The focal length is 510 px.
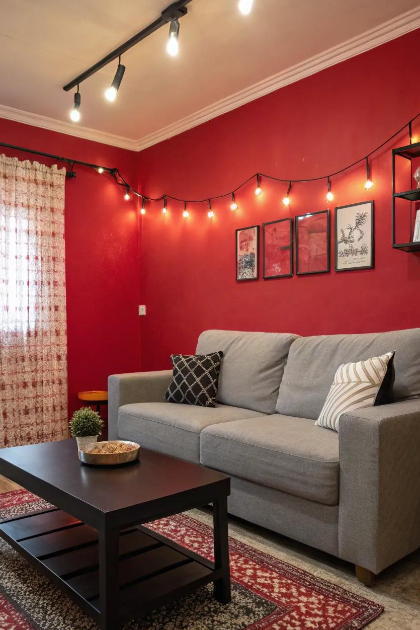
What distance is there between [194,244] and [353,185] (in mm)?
1566

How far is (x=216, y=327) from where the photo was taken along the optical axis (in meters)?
4.15

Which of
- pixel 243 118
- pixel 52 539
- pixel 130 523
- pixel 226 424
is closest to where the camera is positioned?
pixel 130 523

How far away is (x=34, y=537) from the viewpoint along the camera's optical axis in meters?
2.06

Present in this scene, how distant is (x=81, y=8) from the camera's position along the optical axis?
9.23 feet

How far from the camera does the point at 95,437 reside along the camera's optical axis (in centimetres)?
223

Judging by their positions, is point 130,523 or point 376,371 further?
point 376,371

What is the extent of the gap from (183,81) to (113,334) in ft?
7.35

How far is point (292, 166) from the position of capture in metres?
3.57

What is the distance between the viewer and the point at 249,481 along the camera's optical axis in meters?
2.43

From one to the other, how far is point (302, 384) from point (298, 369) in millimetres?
114

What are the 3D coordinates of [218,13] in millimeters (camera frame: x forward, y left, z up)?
(2837, -47, 1642)

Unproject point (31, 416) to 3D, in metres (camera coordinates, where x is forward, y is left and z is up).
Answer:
(4.08, 1.43, -0.81)

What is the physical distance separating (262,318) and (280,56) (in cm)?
175

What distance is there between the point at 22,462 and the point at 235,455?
0.96 meters

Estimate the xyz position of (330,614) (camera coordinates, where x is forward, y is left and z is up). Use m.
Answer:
(1.74, -0.42, -1.04)

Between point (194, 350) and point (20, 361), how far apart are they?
4.60 feet

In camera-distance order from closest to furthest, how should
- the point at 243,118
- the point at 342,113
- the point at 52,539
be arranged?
the point at 52,539, the point at 342,113, the point at 243,118

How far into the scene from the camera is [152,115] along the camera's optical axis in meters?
4.32

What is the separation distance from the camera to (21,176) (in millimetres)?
4137

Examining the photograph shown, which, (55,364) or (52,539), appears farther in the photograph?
(55,364)

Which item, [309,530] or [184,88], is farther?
[184,88]

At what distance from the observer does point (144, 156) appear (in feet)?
16.2
